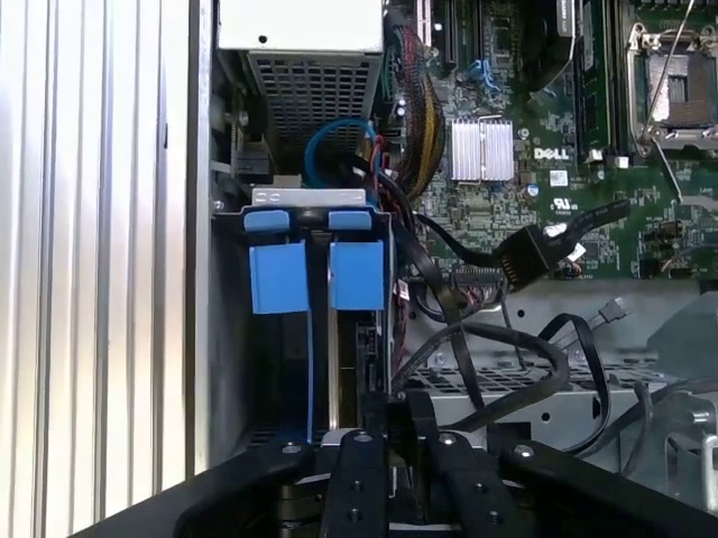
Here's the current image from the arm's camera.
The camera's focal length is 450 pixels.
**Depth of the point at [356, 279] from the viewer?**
17.2 cm

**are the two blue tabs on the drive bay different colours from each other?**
No, they're both the same blue.

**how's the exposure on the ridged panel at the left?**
very bright, close to washed out

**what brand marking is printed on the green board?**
DELL, in white letters

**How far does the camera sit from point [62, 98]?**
32.1 cm

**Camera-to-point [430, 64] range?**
31.8 cm

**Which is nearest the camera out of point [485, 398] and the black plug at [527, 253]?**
The black plug at [527, 253]

